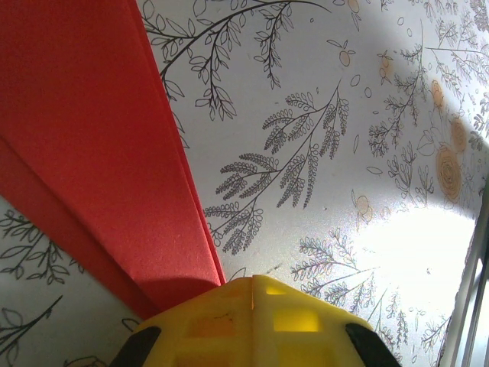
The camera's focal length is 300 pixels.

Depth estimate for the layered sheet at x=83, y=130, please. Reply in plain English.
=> In this image, the depth of the layered sheet at x=83, y=130 is roughly 0.074 metres.
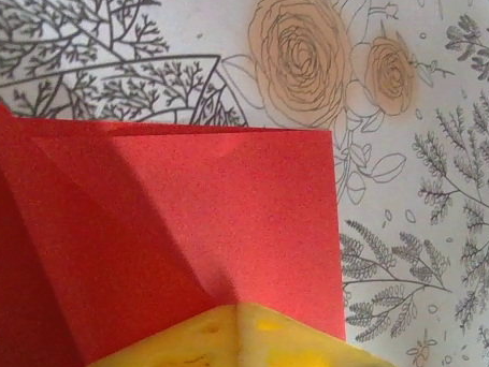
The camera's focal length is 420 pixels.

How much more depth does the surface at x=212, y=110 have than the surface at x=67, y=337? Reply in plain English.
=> Subtracting the depth of the surface at x=67, y=337 from that of the surface at x=212, y=110 gives 0.020 metres.
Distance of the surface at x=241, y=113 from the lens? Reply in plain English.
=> The surface at x=241, y=113 appears at a camera distance of 0.101 metres.
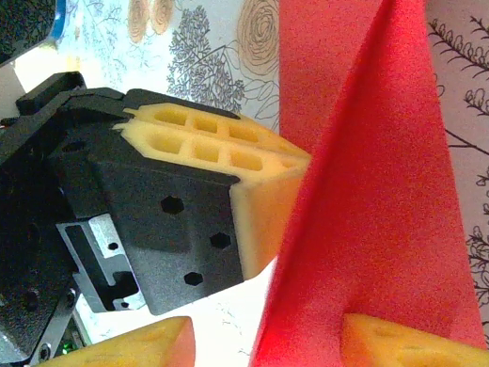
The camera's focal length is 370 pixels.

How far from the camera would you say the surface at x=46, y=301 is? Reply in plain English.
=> From the viewpoint of this photo, the surface at x=46, y=301 is 0.099 metres away.
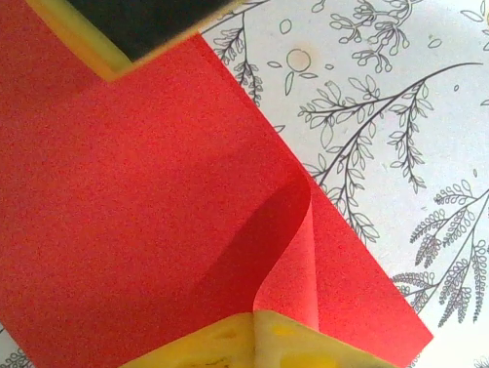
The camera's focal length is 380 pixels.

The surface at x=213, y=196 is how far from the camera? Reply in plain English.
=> In this image, the depth of the surface at x=213, y=196 is roughly 0.121 metres.
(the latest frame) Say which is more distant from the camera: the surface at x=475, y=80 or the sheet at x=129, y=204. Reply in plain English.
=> Depth comparison of the surface at x=475, y=80 and the sheet at x=129, y=204: the farther is the surface at x=475, y=80.
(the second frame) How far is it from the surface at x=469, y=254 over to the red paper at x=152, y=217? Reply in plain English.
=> The Euclidean distance from the surface at x=469, y=254 to the red paper at x=152, y=217 measures 0.144 metres.
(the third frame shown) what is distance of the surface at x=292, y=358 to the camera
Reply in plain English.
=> From the lens, the surface at x=292, y=358 is about 0.117 metres away.
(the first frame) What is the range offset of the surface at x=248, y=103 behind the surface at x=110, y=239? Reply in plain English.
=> Measured from the camera, the surface at x=248, y=103 sits behind the surface at x=110, y=239 by 0.034 metres.
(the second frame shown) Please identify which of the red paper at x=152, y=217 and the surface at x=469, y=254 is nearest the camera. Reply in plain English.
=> The nearer to the camera, of the red paper at x=152, y=217 and the surface at x=469, y=254, is the red paper at x=152, y=217.
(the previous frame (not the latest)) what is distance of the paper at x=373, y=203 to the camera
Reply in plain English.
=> Along the camera's viewing axis, the paper at x=373, y=203 is 0.095 metres out.
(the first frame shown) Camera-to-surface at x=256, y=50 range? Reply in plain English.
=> The z-distance from the camera to the surface at x=256, y=50 is 0.115 metres.
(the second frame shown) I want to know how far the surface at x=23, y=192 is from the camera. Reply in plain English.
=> The distance between the lens and the surface at x=23, y=192 is 0.071 metres.
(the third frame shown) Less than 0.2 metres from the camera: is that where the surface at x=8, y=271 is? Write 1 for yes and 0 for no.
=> 1
